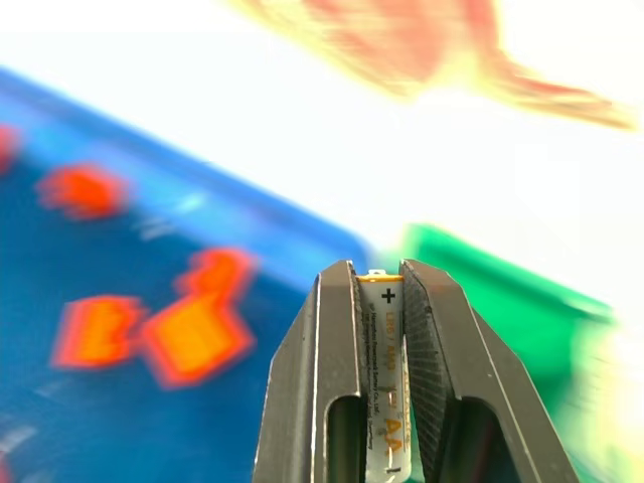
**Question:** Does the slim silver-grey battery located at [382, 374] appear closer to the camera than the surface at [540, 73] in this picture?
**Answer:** Yes.

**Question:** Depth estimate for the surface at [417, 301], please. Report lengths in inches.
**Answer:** Looks like 3.1 inches.

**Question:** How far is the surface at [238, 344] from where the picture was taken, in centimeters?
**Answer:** That's 19.9 centimeters.

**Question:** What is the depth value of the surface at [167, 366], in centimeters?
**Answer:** That's 18.8 centimeters.

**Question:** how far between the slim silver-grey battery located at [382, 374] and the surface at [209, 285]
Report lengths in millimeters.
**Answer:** roughly 139 millimeters

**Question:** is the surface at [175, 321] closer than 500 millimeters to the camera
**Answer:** Yes.

